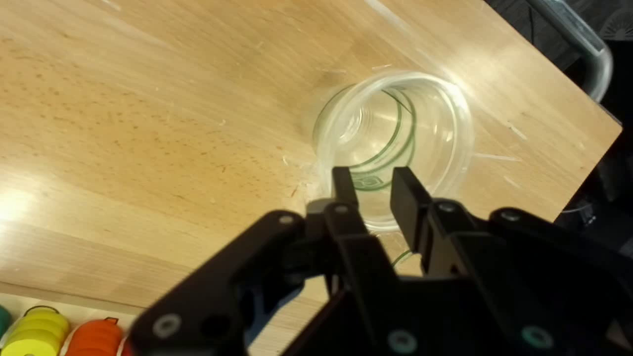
How much distance separates the camera from the spot at <542, 60>? Measure in cm.
36.0
So how far away from us is the spot at <302, 299> in this picture? Measure in cm.
38.8
How far into the scene is the spot at <22, 120>, counting from the camera? Measure in cm.
25.0
Give me the depth of the spot at <542, 327>. Measure in cm.
7.2
